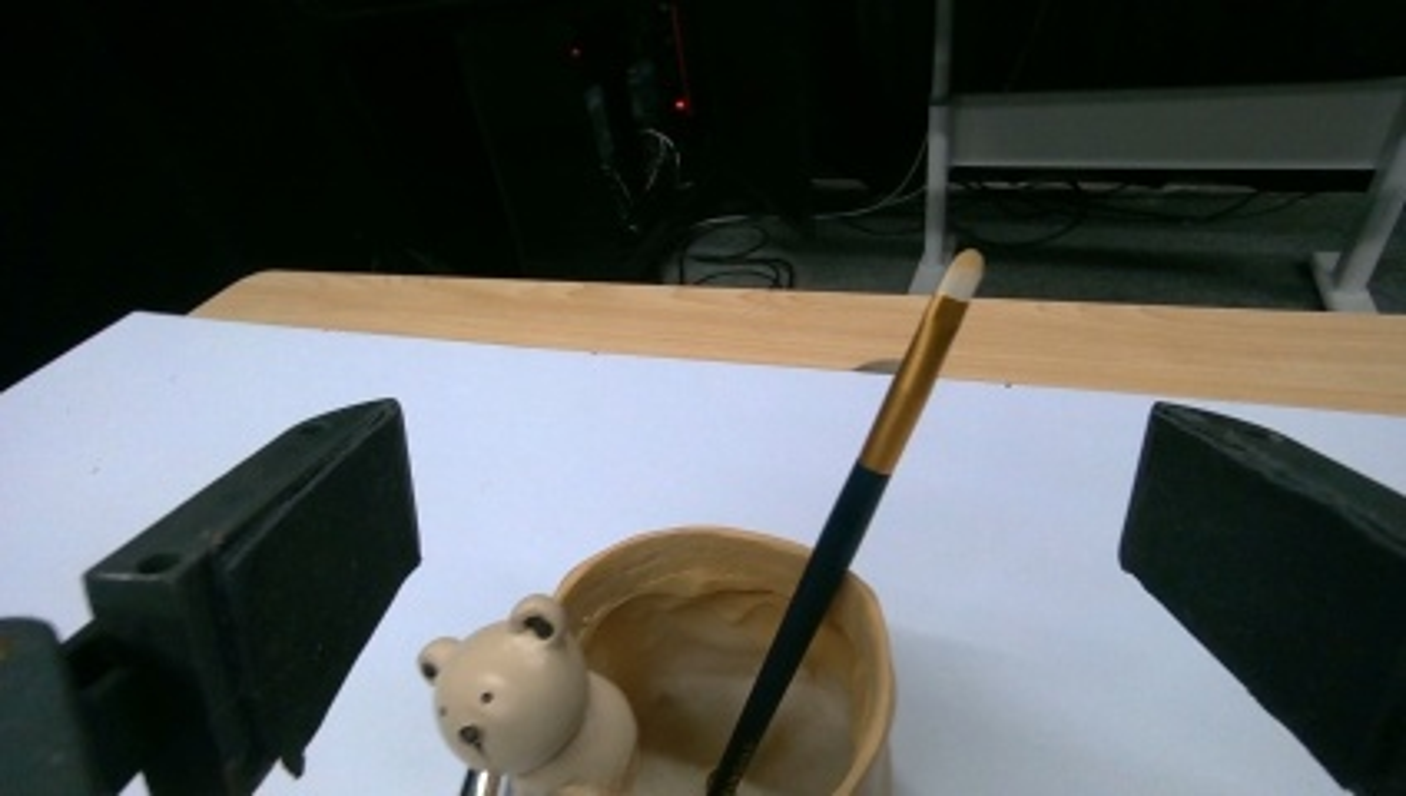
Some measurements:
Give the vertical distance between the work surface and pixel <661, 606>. About 57mm
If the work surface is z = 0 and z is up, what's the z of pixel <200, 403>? About 0mm
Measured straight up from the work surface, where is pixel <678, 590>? About 62mm
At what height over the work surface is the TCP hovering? About 130mm
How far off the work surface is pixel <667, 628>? About 48mm
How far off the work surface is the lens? About 204mm
